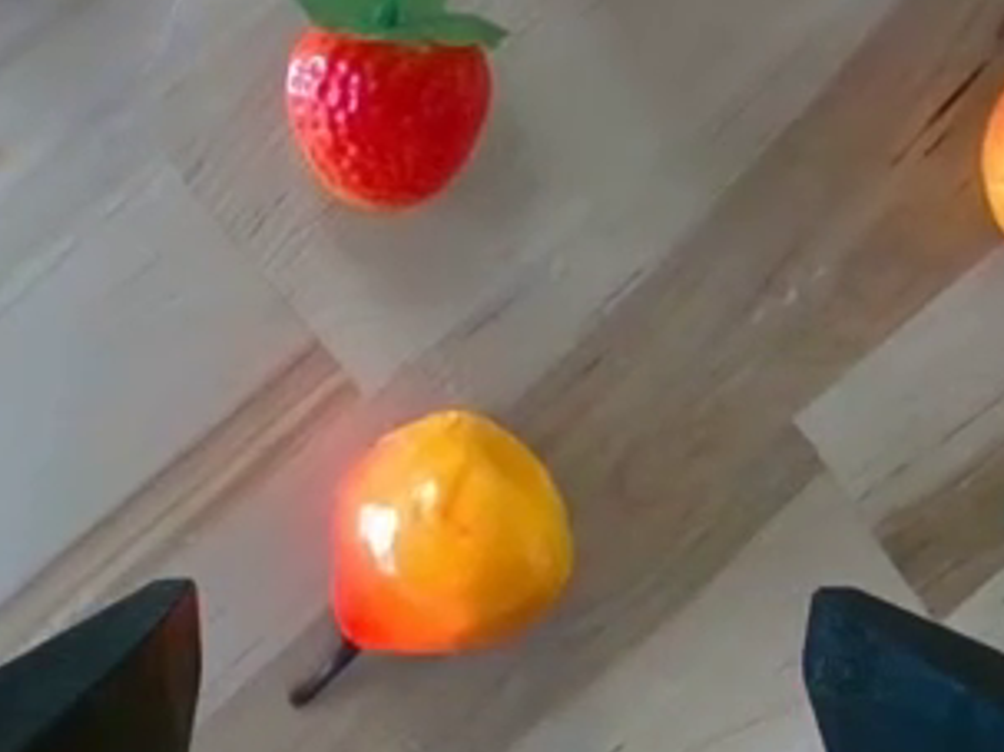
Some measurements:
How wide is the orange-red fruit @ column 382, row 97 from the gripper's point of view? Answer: Around 25 mm.
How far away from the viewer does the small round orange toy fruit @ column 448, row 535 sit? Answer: Around 131 mm.
